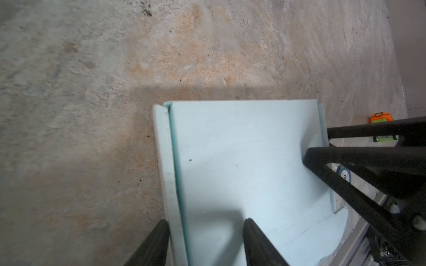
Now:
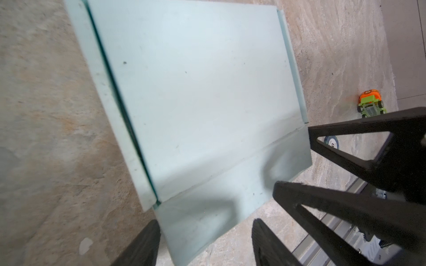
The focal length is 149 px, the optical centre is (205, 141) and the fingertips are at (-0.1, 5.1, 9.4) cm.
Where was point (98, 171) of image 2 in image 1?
[113, 261]
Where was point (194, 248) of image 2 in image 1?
out of view
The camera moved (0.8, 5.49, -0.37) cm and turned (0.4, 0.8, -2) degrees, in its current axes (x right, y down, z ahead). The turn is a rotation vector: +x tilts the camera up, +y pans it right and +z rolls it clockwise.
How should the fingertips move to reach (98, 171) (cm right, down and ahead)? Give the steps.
In image 1: (113, 261)
Lens distortion: small
With the camera's turn undone = (113, 261) rotated by (-0.4, -0.8, 2) degrees = (105, 260)
Parallax in y = 260 - 171 = 89 px
Pixels from centre = 260 - 141 = 119 px
Depth = (focal length * move down - pixels from centre * move ahead) / parallax = (149 * 5.49 - 119 * (-0.37)) / 89 = (818.01 - (-44.03)) / 89 = 862.04 / 89 = 9.7 cm
Right of the camera ~ -7.0 cm
Down from the camera ~ 1.8 cm
Offset = (right, down, depth) - fingertips = (-7.0, 1.8, 9.7) - (-0.1, 5.1, 9.4) = (-6.9, -3.3, 0.3) cm
If I closed now, would that point be between the fingertips? no
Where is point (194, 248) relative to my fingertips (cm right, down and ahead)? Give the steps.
In image 1: out of view, so can't triangulate
Depth by eye ~ 9.0 cm
Right of the camera ~ -0.6 cm
Down from the camera ~ 6.1 cm
Offset = (right, down, depth) - fingertips = (-0.6, 6.1, 9.0) - (-0.1, 5.1, 9.4) = (-0.5, 1.0, -0.4) cm
If I closed now, would that point be between the fingertips? yes
